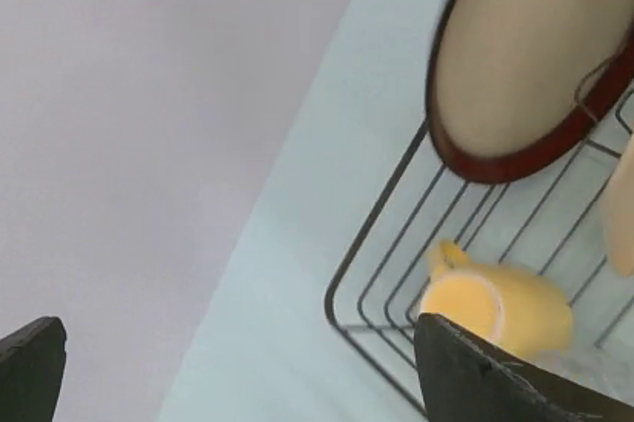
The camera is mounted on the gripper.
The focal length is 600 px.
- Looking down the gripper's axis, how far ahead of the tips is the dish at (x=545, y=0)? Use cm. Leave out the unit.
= 27
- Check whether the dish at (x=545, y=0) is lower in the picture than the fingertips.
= no
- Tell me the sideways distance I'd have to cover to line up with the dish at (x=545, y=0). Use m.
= right: 0.19
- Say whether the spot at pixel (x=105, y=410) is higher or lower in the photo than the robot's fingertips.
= lower
